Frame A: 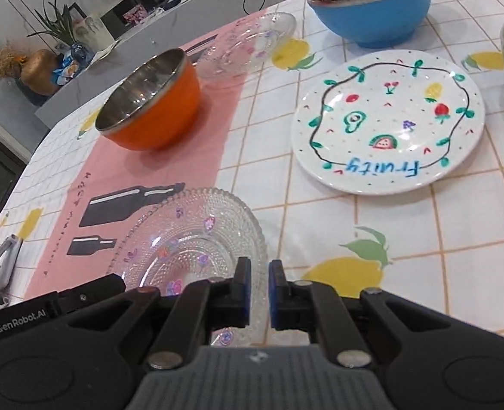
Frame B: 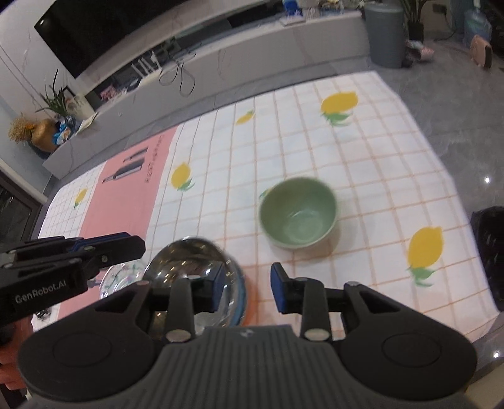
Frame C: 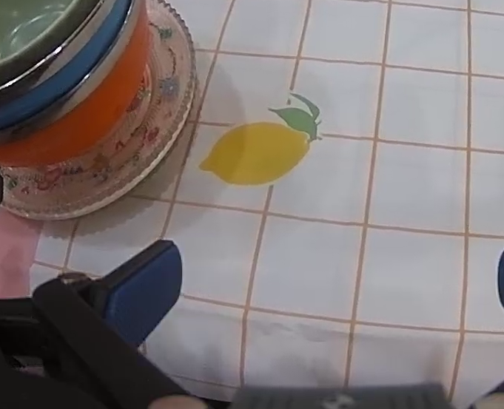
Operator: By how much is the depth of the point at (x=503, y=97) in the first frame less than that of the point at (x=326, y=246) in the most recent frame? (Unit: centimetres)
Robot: 9.3 cm
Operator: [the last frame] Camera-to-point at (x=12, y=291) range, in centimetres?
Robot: 28.3 cm
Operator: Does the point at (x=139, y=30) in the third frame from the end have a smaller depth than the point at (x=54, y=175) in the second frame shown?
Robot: yes
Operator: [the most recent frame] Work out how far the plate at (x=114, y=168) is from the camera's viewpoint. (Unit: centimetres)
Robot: 27.6 cm
